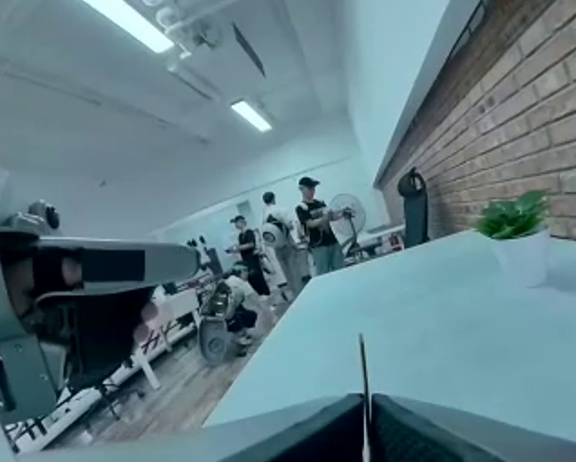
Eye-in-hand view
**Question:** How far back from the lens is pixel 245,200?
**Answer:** 533.9 cm

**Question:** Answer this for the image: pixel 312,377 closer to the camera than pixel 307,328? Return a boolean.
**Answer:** true

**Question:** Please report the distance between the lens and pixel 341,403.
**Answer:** 9.2 cm

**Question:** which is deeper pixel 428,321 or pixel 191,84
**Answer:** pixel 191,84

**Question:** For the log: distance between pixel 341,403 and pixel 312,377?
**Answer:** 34.3 cm

